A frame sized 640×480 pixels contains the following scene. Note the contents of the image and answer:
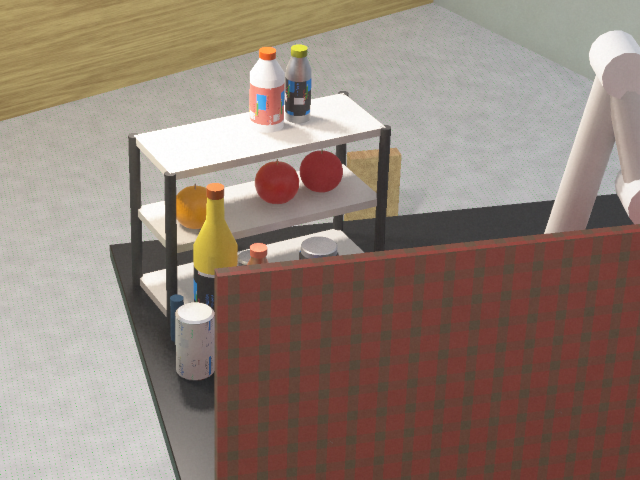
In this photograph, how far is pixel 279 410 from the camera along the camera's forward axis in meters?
2.27

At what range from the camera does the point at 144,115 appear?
579.5 cm

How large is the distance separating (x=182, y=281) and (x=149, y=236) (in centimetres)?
189.9

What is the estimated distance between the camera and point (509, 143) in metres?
5.69

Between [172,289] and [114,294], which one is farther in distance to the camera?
[114,294]

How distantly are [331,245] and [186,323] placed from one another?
34.9cm

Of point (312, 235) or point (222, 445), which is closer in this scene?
point (222, 445)

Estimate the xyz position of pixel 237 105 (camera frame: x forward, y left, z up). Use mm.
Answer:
(5883, 280, 457)

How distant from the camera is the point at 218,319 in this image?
217.7 cm

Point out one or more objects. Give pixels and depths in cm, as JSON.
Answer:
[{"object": "can", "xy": [194, 341], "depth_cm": 291.6}]

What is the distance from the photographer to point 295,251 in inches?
130.72

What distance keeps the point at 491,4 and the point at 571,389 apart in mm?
4236

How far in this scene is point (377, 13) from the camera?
6.58 metres

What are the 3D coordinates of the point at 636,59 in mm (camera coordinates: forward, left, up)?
(2622, -479, 273)

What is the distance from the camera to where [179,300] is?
3.02 metres

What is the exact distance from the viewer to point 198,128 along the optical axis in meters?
3.11

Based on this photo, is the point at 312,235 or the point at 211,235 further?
the point at 312,235

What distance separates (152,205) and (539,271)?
3.538 feet
